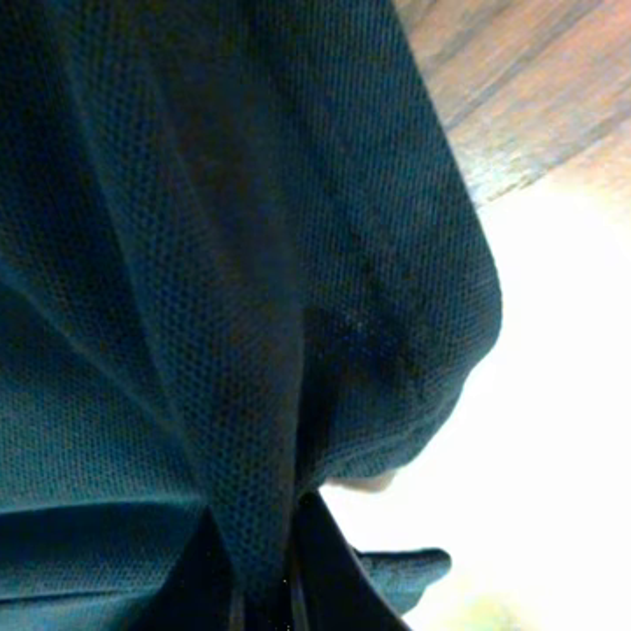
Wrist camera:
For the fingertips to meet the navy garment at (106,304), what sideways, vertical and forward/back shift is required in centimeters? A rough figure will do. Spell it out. left: three centimetres, up: three centimetres and forward: two centimetres
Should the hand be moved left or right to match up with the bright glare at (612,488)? right
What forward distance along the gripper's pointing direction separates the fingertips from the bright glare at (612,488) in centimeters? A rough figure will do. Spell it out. three centimetres
